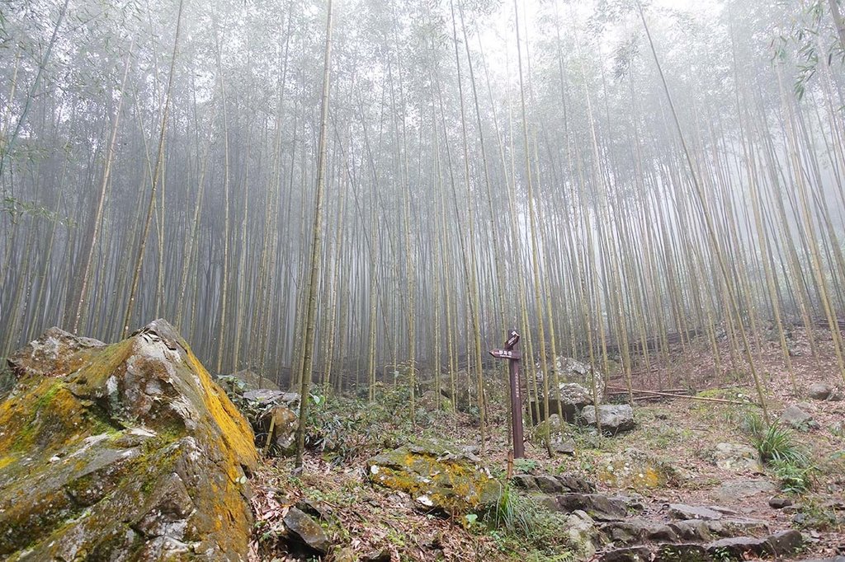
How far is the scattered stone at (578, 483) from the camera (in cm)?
364.3
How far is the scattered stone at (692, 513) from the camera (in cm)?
317.6
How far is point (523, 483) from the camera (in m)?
3.543
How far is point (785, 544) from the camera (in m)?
2.494
